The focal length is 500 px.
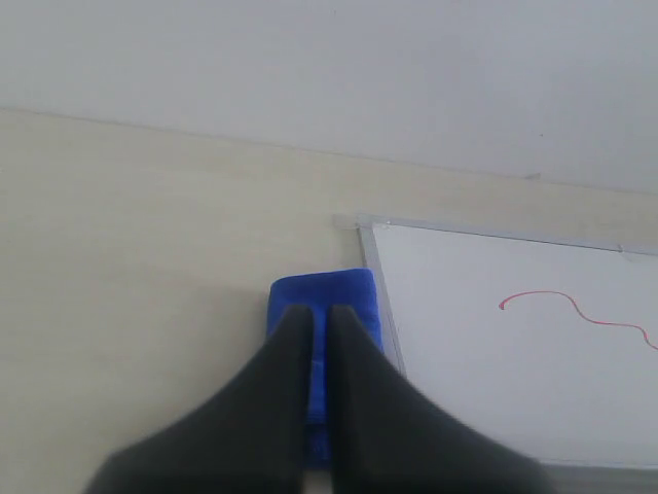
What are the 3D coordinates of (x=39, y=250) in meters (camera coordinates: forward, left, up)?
(0.425, 0.239, -0.022)

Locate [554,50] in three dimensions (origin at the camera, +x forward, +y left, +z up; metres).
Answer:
(0.617, -0.275, 0.209)

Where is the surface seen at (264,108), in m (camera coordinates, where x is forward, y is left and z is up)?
(0.660, 0.081, 0.150)

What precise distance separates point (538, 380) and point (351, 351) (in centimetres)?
33.0

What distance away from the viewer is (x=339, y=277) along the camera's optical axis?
370mm

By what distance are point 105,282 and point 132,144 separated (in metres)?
0.26

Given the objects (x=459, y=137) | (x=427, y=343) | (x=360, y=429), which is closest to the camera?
(x=360, y=429)

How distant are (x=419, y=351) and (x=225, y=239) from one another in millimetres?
208

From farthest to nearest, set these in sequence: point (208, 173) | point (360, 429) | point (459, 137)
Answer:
point (459, 137), point (208, 173), point (360, 429)

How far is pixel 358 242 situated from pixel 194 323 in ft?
0.62

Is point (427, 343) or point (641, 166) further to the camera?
point (641, 166)

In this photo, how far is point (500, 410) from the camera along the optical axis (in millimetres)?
343

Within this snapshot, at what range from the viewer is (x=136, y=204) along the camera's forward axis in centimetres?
50.4

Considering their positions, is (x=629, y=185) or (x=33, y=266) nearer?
(x=33, y=266)

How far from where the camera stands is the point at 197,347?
1.186ft

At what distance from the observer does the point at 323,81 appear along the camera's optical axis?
25.19 inches

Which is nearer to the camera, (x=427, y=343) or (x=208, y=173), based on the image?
(x=427, y=343)

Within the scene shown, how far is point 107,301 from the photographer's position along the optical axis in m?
0.39

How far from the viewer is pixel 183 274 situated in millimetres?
427

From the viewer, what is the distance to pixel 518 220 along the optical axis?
0.60 metres

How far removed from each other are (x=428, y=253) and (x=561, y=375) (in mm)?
164

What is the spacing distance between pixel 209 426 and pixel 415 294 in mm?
388

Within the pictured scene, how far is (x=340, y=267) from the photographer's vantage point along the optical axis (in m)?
0.46
